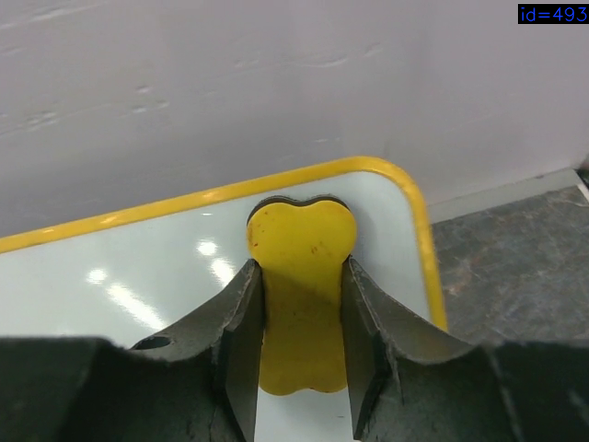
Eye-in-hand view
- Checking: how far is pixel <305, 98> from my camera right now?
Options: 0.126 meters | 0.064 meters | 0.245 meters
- 0.245 meters
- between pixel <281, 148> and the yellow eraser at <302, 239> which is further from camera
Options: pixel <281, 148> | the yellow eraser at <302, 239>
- pixel <281, 148>
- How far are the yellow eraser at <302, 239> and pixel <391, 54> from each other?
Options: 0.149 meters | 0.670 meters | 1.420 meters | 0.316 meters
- 0.149 meters
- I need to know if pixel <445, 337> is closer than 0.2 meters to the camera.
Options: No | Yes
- Yes
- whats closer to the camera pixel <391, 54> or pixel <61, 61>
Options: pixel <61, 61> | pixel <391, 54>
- pixel <61, 61>
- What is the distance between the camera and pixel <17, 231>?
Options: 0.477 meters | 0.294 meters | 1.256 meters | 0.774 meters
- 0.294 meters
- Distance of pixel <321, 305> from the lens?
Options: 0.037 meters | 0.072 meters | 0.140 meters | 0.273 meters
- 0.140 meters
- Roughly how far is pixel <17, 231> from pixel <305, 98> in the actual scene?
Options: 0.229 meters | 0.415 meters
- 0.229 meters
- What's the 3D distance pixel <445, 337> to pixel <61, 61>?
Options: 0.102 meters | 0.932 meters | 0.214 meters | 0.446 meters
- 0.214 meters
